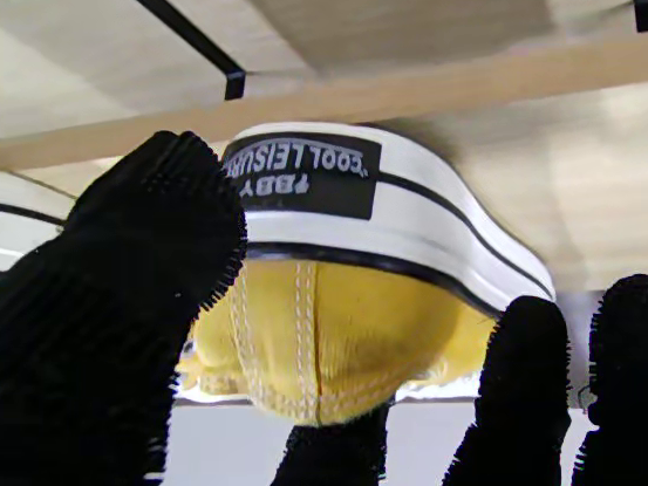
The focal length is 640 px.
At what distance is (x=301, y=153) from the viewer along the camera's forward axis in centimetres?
13.4

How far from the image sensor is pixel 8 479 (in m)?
0.058

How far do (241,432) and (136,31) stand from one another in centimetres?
27.6

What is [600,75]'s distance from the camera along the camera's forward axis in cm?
11.9

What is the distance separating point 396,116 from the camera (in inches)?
5.42

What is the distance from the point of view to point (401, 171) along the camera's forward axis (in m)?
0.133

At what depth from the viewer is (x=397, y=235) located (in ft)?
0.418

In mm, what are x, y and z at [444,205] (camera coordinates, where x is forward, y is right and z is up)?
(135, 26, 8)

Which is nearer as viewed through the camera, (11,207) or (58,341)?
(58,341)

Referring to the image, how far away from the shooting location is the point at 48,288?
0.226 ft

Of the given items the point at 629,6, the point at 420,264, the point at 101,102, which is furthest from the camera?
the point at 101,102

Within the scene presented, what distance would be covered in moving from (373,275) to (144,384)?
6.3 centimetres

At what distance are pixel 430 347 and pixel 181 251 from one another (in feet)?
0.220

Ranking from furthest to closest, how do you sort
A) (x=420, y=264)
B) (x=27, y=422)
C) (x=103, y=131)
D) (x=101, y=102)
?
(x=101, y=102)
(x=103, y=131)
(x=420, y=264)
(x=27, y=422)

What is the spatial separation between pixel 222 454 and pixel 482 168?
37.1 centimetres

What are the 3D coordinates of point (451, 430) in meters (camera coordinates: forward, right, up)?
(0.379, 0.077, -0.111)

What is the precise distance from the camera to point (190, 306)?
77mm

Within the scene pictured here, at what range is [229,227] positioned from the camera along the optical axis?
0.086 metres

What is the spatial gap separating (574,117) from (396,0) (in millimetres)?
251

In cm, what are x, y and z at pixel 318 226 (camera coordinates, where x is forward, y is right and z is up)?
(12.6, -0.1, 0.3)

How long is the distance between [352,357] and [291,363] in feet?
0.037

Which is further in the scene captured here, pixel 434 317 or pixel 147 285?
pixel 434 317

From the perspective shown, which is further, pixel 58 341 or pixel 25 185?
pixel 25 185
